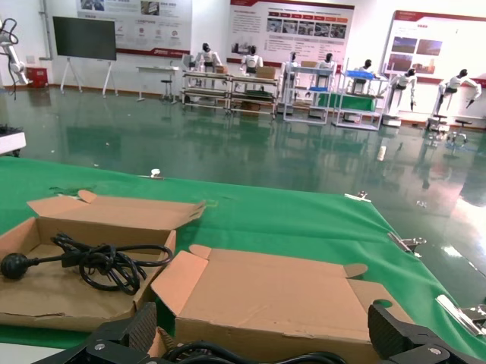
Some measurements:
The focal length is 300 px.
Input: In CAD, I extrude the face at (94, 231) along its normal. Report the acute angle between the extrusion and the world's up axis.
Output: 84 deg
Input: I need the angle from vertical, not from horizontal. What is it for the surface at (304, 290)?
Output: 78 deg
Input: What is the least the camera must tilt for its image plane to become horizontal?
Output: 70 deg
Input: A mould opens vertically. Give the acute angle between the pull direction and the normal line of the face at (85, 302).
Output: 3 deg
